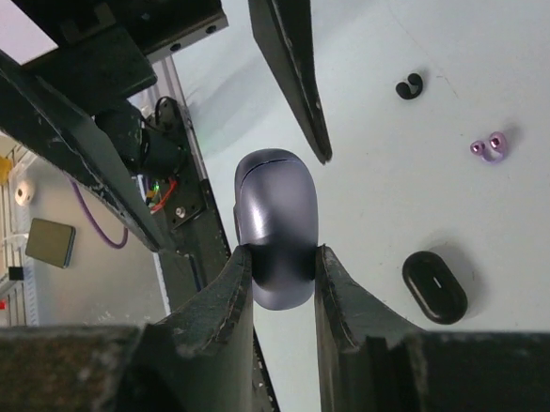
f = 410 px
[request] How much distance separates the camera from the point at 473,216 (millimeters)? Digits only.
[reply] 351
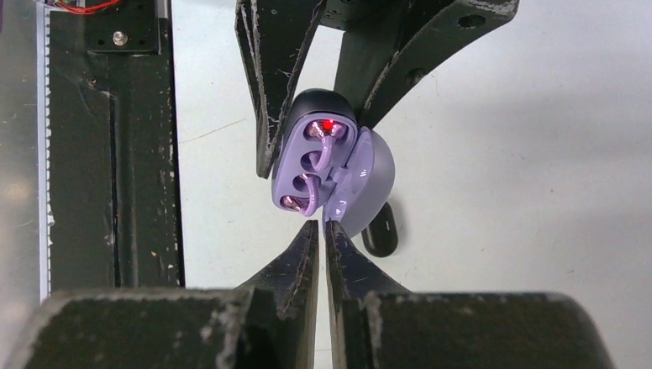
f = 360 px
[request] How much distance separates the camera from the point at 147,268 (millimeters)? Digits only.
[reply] 365
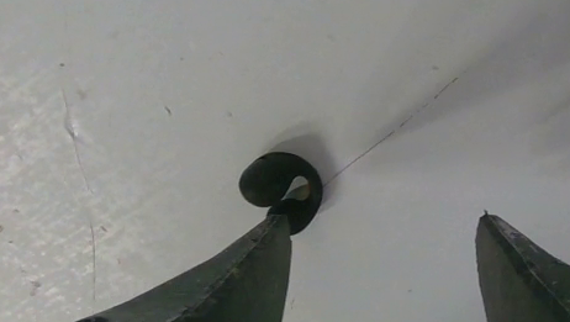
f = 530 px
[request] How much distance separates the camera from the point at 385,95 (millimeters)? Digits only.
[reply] 154
